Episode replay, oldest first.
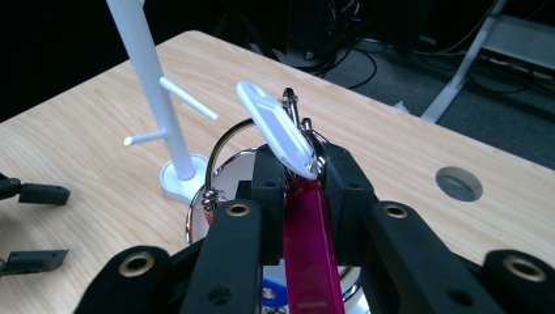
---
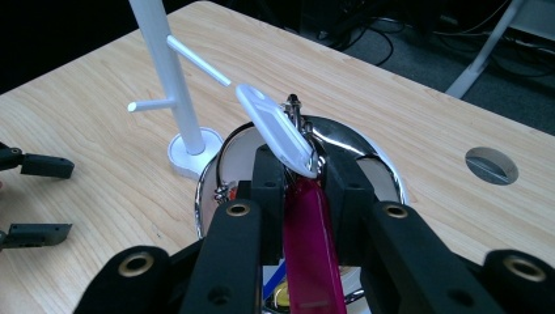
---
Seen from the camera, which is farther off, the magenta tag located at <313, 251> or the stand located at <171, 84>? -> the stand
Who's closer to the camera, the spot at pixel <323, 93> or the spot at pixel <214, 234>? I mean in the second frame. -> the spot at pixel <214, 234>
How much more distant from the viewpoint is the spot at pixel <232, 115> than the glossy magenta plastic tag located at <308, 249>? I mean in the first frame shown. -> ~32.2cm
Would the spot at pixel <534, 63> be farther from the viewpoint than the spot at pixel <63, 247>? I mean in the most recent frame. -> yes
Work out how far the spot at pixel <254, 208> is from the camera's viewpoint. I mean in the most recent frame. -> ~7.3cm
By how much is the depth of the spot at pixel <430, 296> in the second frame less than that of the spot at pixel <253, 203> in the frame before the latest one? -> 2.8cm
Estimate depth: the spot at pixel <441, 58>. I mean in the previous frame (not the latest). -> ~170.0cm
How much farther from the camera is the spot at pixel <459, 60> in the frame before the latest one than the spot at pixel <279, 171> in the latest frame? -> 154.9cm
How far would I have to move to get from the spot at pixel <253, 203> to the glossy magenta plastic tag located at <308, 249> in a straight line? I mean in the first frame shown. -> ~2.3cm
